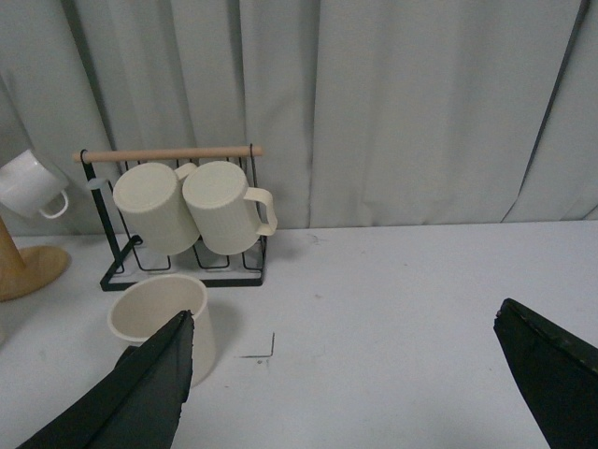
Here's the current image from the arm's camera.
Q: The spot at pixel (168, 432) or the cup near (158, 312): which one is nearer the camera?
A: spot at pixel (168, 432)
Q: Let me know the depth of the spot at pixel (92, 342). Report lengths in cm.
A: 43.6
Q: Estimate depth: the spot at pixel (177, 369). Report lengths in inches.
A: 3.6
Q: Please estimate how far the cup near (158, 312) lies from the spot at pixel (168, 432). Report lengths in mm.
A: 352
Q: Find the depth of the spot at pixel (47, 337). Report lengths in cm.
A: 44.5
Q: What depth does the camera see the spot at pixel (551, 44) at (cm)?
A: 46.3
